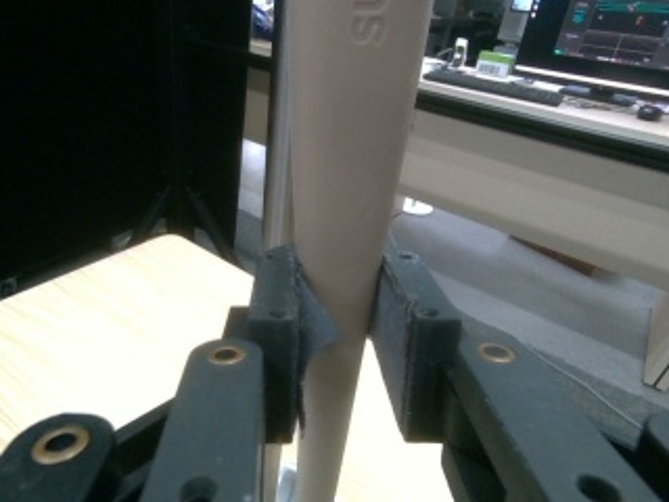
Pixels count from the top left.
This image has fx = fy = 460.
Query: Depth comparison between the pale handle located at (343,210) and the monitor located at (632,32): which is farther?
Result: the monitor
